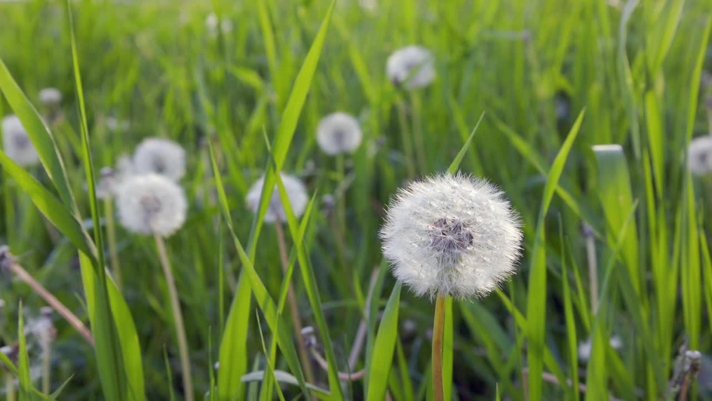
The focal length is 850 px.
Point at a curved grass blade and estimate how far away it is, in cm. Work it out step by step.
Position in the image: (539, 271)
Edges: (529, 397), (582, 111)
Span in the image = √((582 − 529)² + (397 − 111)²) = 291 px
Physical span ≈ 10.4 cm
Depth = focal length × physical span ÷ span in the image = 850 × 10.4 ÷ 291 = 30.4 cm
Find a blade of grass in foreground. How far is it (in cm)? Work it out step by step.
Position in the image: (241, 292)
Edges: (221, 398), (332, 1)
Span in the image = √((332 − 221)² + (398 − 1)²) = 412 px
Physical span ≈ 14.6 cm
Depth = focal length × physical span ÷ span in the image = 850 × 14.6 ÷ 412 = 30.1 cm
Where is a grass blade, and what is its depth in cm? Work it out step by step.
Position in the image: (384, 348)
Edges: (374, 400), (399, 282)
Span in the image = √((399 − 374)² + (400 − 282)²) = 121 px
Physical span ≈ 3.9 cm
Depth = focal length × physical span ÷ span in the image = 850 × 3.9 ÷ 121 = 27.4 cm
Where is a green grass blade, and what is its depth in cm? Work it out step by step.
Position in the image: (260, 294)
Edges: (211, 155), (307, 399)
Span in the image = √((307 − 211)² + (399 − 155)²) = 262 px
Physical span ≈ 8.9 cm
Depth = focal length × physical span ÷ span in the image = 850 × 8.9 ÷ 262 = 28.9 cm
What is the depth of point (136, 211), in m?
0.43
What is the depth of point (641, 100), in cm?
39.1
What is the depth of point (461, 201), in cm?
27.9
